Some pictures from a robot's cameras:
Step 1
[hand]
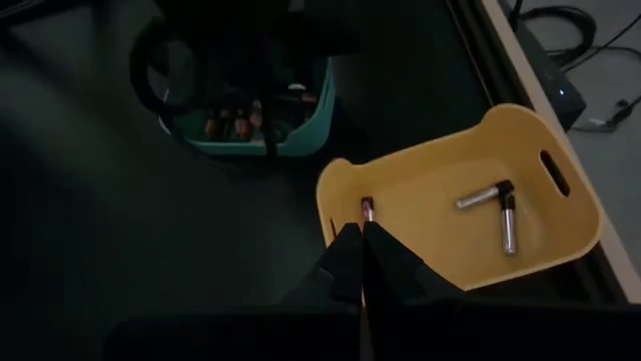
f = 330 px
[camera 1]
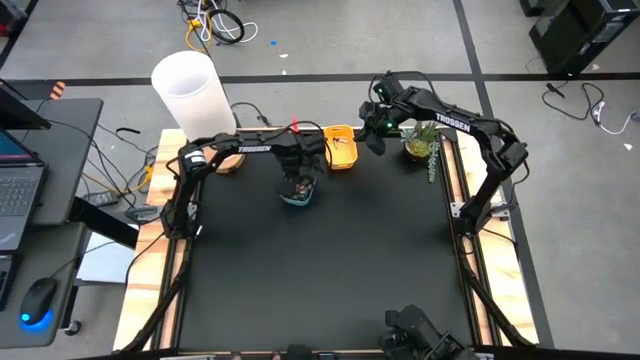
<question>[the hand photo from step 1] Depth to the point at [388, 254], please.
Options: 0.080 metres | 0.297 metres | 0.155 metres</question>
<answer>0.080 metres</answer>
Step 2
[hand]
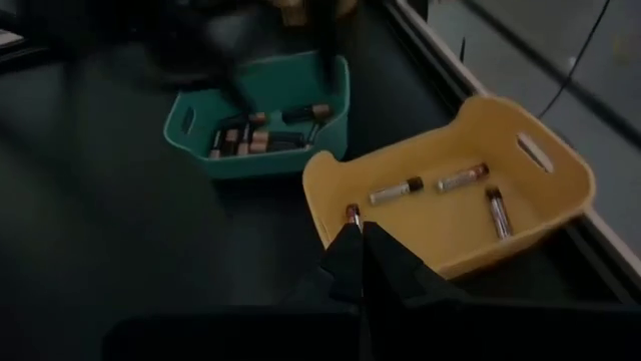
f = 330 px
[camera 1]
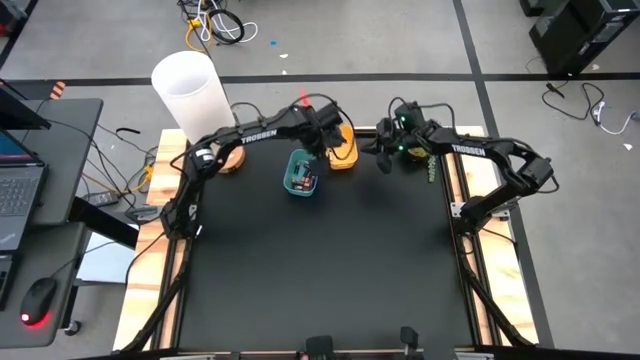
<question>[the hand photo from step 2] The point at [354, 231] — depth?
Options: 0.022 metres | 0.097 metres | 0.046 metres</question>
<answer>0.097 metres</answer>
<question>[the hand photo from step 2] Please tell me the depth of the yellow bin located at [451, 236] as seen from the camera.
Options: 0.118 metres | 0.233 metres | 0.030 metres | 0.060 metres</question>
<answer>0.233 metres</answer>
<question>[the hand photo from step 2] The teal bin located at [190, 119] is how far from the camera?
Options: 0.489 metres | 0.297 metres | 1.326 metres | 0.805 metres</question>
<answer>0.297 metres</answer>
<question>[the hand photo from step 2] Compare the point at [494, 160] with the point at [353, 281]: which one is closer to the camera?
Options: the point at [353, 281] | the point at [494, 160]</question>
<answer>the point at [353, 281]</answer>
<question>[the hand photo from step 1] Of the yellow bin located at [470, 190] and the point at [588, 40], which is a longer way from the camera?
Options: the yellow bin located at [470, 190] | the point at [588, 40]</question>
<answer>the point at [588, 40]</answer>
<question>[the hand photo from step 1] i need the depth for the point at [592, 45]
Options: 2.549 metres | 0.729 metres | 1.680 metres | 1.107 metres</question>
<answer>1.107 metres</answer>
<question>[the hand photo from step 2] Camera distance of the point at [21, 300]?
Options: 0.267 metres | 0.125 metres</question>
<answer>0.267 metres</answer>
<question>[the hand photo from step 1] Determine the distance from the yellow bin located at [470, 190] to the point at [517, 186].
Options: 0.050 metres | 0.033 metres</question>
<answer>0.033 metres</answer>
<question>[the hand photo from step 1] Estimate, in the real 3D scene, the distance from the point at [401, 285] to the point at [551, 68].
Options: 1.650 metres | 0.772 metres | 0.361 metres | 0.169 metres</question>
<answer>0.772 metres</answer>
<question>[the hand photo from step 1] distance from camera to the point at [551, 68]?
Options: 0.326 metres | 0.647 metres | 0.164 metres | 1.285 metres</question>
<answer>0.647 metres</answer>
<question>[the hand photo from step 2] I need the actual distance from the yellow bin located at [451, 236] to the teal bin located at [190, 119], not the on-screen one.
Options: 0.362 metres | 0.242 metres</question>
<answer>0.242 metres</answer>
